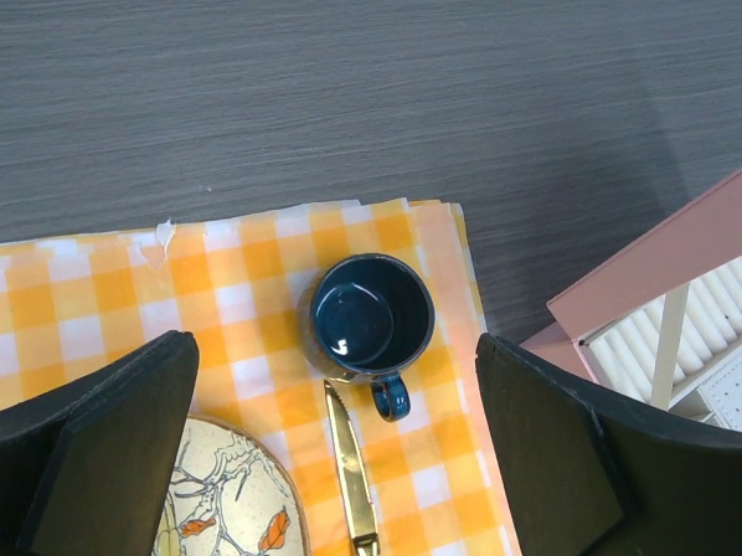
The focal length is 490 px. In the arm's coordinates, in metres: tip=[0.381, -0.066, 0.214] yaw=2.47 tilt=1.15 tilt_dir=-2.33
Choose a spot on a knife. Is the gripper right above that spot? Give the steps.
Knife: pixel (360, 513)
Spot straight below the gripper: (285, 382)
Offset right in the image ≈ 0.052 m
Offset up in the image ≈ -0.084 m
Image right, in the arm's axes = (cos(yaw), sin(yaw)) = (cos(2.47), sin(2.47)) = (-0.783, 0.622)
Image up, in the arm's axes = (-sin(yaw), cos(yaw)) = (-0.622, -0.783)
Move = offset right × image right + offset up × image up = 0.052 × (-0.783, 0.622) + (-0.084) × (-0.622, -0.783) = (0.012, 0.098) m
Target = tip + move = (0.381, -0.066) + (0.012, 0.098) = (0.393, 0.032) m
Distance to move = √(0.012² + 0.098²) = 0.099 m
Lined up (within 0.02 m)? 0.099 ≥ 0.02, so no
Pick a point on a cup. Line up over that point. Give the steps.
Cup: pixel (365, 312)
Spot straight below the gripper: (285, 382)
Offset right in the image ≈ 0.055 m
Offset up in the image ≈ 0.050 m
Image right, in the arm's axes = (cos(yaw), sin(yaw)) = (cos(2.47), sin(2.47)) = (-0.783, 0.622)
Image up, in the arm's axes = (-sin(yaw), cos(yaw)) = (-0.622, -0.783)
Move = offset right × image right + offset up × image up = 0.055 × (-0.783, 0.622) + 0.050 × (-0.622, -0.783) = (-0.074, -0.005) m
Target = tip + move = (0.381, -0.066) + (-0.074, -0.005) = (0.307, -0.071) m
Distance to move = √((-0.074)² + (-0.005)²) = 0.074 m
Already lined up (within 0.02 m)? 0.074 ≥ 0.02, so no
